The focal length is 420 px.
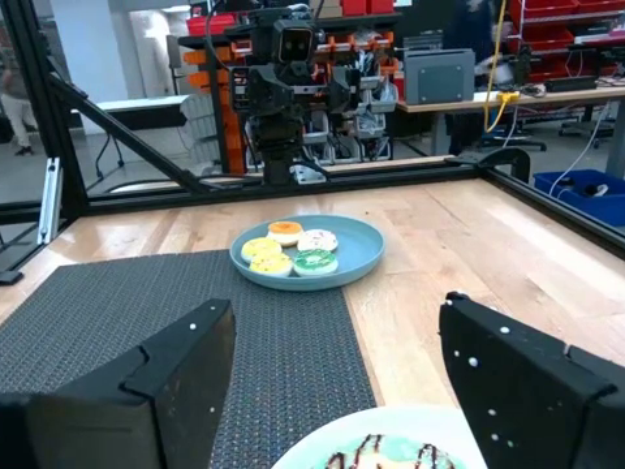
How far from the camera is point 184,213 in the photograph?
2.261ft

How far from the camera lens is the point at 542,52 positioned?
3.482m

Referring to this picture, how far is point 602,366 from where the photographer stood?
2.68 inches

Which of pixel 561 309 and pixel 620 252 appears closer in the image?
pixel 561 309

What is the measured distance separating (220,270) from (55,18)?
4.688 meters

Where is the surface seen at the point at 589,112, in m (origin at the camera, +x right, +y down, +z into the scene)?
(2.840, -1.251, 4.428)

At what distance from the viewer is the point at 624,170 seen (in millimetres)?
2945

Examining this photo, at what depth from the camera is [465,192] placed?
0.678 metres

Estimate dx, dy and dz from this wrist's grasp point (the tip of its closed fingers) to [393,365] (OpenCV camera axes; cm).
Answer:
(5.5, 8.1, 21.7)

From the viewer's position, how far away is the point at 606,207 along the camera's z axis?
2552 mm

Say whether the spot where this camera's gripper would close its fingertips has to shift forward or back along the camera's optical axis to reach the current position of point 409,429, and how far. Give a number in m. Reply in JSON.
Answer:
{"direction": "forward", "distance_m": 0.138}

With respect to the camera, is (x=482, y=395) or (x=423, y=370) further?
(x=423, y=370)

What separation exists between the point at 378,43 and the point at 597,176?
1.674 metres

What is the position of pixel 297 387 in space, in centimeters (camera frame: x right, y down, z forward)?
(-1.1, 11.2, 30.9)

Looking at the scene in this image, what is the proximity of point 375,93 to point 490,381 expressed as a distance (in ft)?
8.184

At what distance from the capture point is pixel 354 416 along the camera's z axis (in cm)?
25.3

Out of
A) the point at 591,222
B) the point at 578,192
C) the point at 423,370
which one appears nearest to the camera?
the point at 423,370

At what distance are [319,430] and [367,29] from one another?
8.059ft

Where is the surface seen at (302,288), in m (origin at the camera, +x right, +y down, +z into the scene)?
(-0.010, 0.055, 0.430)

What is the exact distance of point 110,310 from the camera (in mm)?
423

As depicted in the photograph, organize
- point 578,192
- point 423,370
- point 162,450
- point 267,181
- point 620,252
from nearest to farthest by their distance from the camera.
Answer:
point 162,450, point 423,370, point 620,252, point 267,181, point 578,192

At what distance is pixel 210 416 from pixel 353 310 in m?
0.322

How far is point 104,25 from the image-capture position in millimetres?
4012

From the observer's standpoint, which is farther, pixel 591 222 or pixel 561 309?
pixel 591 222

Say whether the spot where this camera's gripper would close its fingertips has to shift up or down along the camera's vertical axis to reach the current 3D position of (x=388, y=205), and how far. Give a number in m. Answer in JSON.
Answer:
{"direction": "up", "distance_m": 0.064}

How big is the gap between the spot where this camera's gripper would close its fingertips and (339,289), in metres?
0.325

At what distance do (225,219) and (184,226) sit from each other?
63mm
